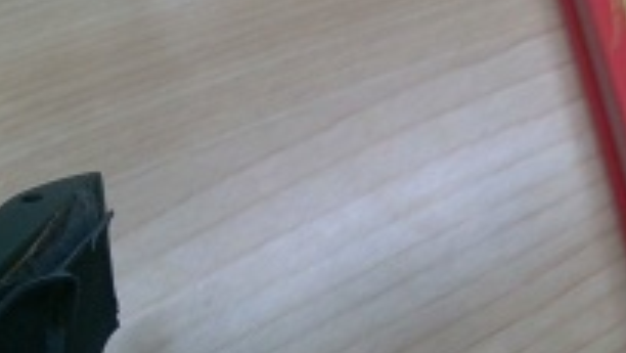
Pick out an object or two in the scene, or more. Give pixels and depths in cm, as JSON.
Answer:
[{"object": "table", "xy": [320, 182], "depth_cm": 13.8}]

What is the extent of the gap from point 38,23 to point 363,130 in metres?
0.08

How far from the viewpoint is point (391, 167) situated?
0.463 ft

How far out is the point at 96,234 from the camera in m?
0.09

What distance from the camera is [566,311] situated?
13.0 centimetres

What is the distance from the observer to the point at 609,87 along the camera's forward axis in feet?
0.48

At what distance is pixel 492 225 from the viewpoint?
0.451ft

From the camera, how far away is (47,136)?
13.7 cm

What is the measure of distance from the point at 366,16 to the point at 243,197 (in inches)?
2.17

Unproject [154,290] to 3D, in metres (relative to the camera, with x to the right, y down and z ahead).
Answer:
(-0.030, 0.021, 0.125)

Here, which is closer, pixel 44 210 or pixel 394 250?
pixel 44 210

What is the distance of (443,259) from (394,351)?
22mm

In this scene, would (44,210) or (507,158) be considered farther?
(507,158)

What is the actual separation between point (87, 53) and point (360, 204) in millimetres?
68

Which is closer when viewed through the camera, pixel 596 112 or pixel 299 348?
pixel 299 348

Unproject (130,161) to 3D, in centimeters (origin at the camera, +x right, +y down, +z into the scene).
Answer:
(-3.7, -0.3, 13.6)

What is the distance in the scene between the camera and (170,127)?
0.14 meters

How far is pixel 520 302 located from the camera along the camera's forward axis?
0.13 metres
